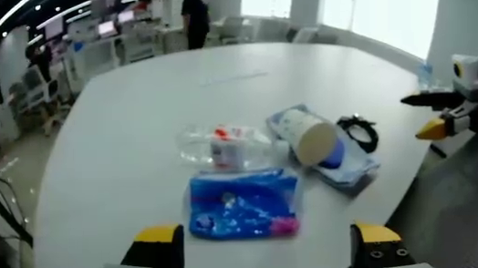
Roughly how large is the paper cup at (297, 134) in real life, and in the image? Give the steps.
True size ≈ 9.6 cm
Edge pixels: (278, 125), (331, 151)
Apparent size = √((331 - 278)² + (151 - 125)²) = 59 px
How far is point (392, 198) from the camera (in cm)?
26.3
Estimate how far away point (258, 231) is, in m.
0.207
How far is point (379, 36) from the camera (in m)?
1.881
